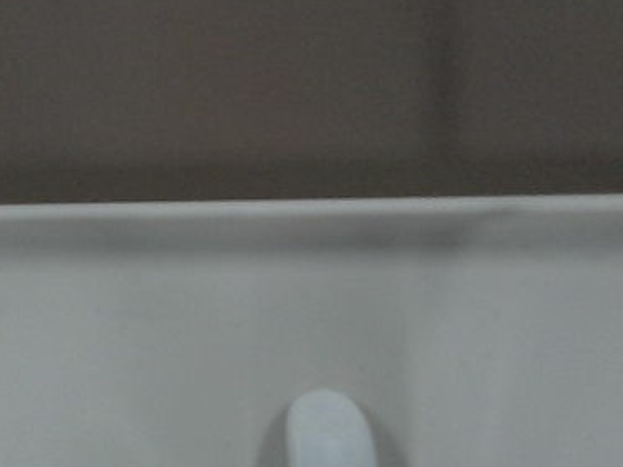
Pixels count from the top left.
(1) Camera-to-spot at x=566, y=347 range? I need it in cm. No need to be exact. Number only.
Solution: 16
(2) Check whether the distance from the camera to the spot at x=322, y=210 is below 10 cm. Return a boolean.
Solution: false
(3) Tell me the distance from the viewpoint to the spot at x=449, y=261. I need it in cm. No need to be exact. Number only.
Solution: 16
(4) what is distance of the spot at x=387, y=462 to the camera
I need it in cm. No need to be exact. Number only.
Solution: 16
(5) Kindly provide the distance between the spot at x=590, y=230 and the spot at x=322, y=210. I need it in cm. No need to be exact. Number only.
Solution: 5
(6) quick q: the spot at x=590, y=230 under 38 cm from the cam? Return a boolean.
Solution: true
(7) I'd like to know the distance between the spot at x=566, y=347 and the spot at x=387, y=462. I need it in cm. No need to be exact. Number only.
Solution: 4
